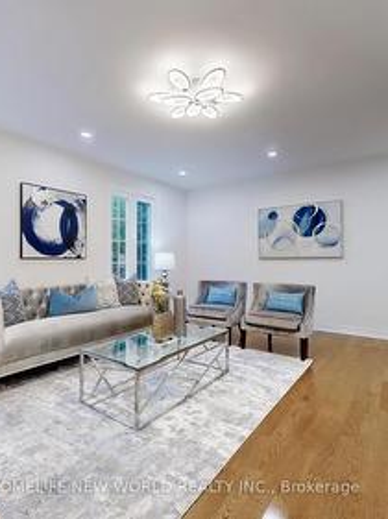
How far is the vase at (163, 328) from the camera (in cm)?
286.3
